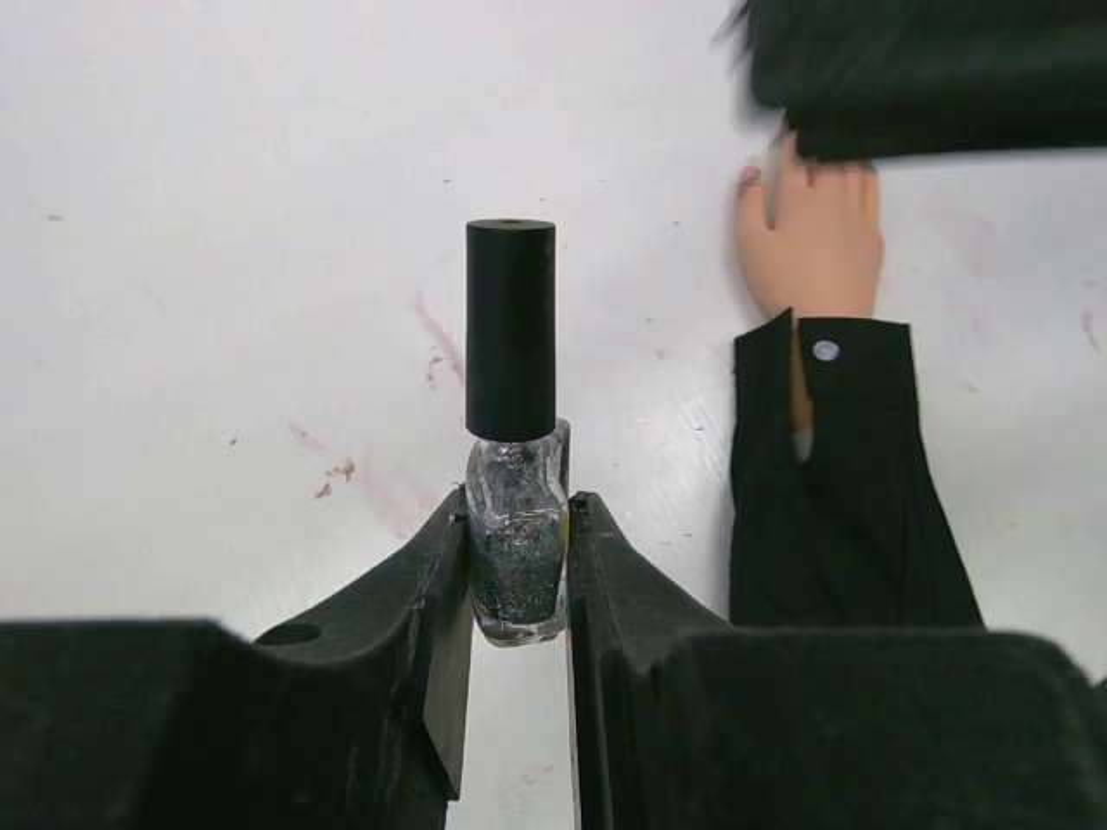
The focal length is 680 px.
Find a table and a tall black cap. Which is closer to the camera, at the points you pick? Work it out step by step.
Table: pixel (441, 341), depth ≈ 38.5 cm
Tall black cap: pixel (511, 329), depth ≈ 10.9 cm
Depths: 10.9 < 38.5
Closer: tall black cap
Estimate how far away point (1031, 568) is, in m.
0.368
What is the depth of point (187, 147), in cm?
41.6
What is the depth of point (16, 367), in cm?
36.1
